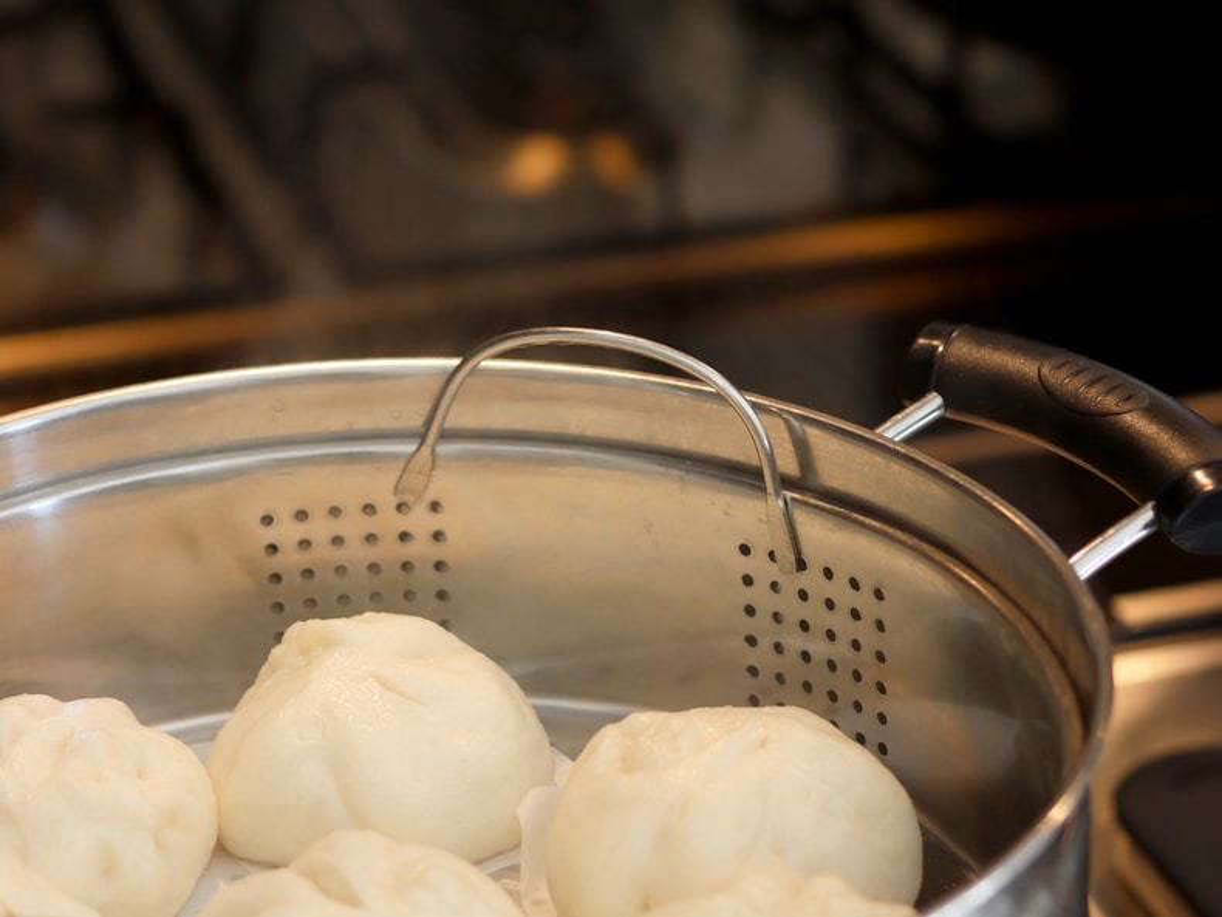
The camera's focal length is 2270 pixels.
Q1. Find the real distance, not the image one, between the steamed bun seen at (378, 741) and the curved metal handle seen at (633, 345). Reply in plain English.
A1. Close to 0.118 meters.

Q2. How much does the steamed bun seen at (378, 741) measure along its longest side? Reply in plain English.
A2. 0.086 meters or so.

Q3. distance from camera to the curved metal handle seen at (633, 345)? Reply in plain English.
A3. That's 0.559 meters.

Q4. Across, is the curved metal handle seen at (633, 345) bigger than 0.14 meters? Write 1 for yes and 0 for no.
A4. 0

